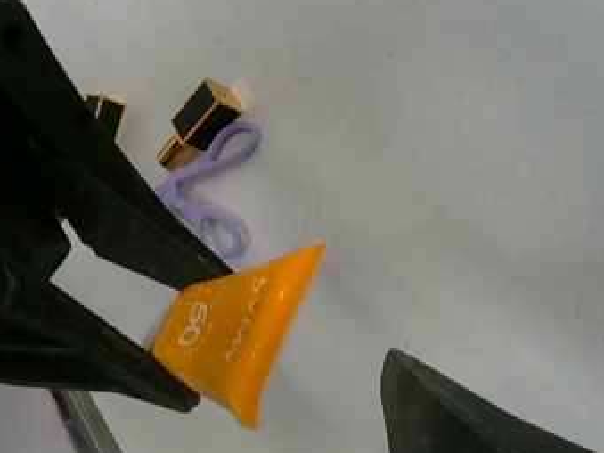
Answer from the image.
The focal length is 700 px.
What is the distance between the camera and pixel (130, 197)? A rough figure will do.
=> Roughly 0.22 m from the viewpoint.
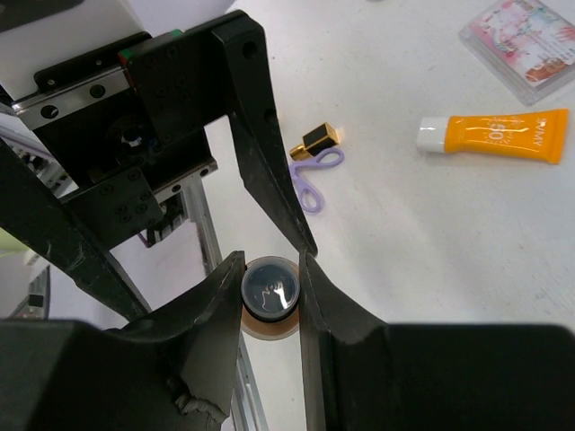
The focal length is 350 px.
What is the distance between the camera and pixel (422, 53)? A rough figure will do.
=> Roughly 0.40 m from the viewpoint.
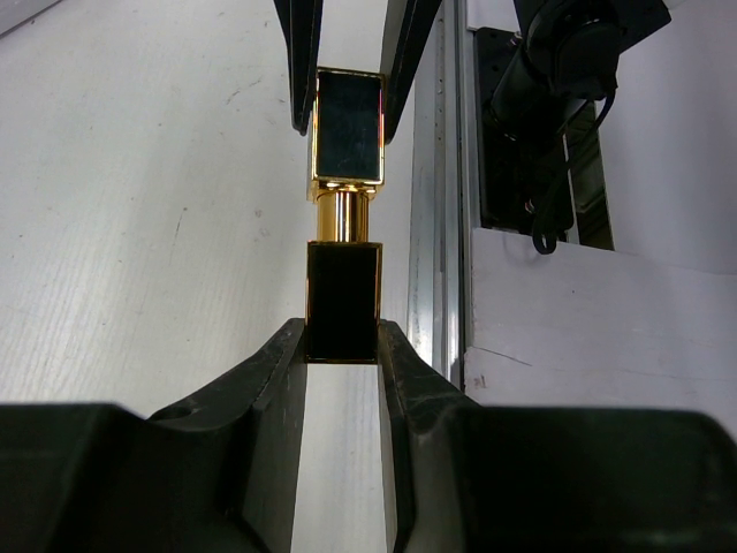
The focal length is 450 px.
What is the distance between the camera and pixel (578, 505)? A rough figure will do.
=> Roughly 0.03 m from the viewpoint.
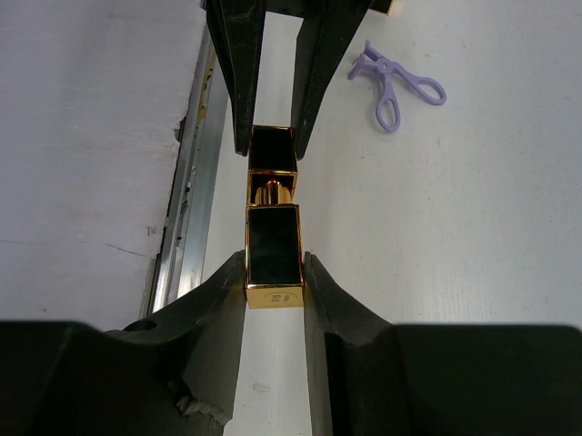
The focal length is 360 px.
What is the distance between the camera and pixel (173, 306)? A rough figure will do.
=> Roughly 0.09 m from the viewpoint.
